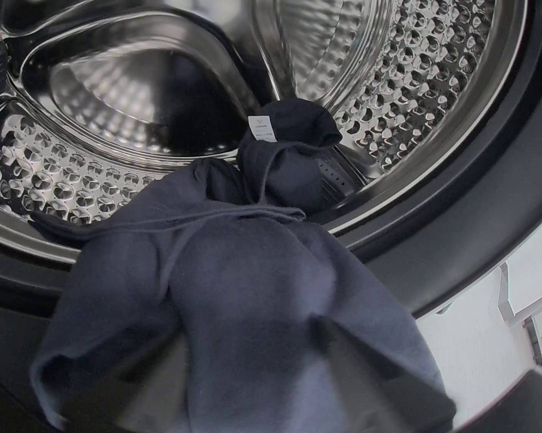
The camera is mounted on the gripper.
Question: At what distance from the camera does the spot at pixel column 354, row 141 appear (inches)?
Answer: About 11.1 in from the camera.

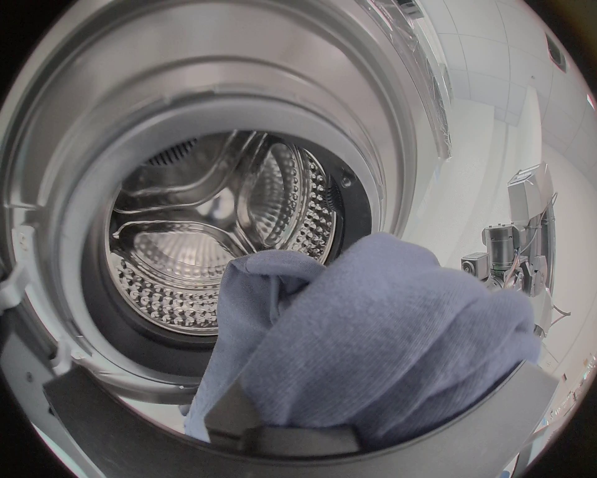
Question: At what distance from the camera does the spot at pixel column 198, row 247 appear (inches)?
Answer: About 14.4 in from the camera.

